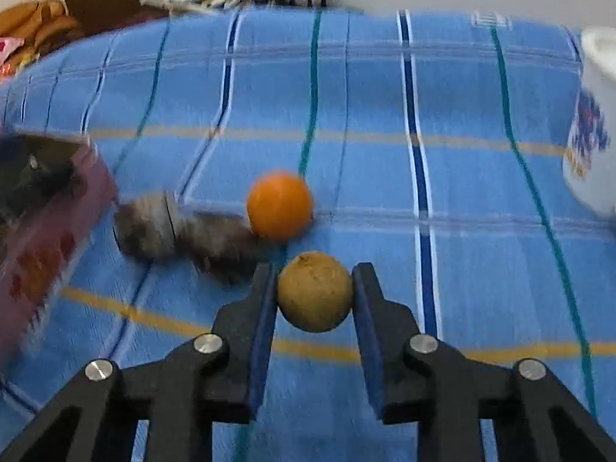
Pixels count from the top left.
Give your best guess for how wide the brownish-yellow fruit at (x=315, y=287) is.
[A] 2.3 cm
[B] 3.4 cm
[A]
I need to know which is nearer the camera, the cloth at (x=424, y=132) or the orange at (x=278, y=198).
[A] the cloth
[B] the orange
[B]
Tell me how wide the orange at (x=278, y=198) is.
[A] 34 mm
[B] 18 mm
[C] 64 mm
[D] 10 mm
[A]
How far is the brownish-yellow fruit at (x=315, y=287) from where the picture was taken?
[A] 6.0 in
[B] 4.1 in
[B]
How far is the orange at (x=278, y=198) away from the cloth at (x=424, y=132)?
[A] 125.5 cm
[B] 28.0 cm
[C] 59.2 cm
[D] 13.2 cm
[D]
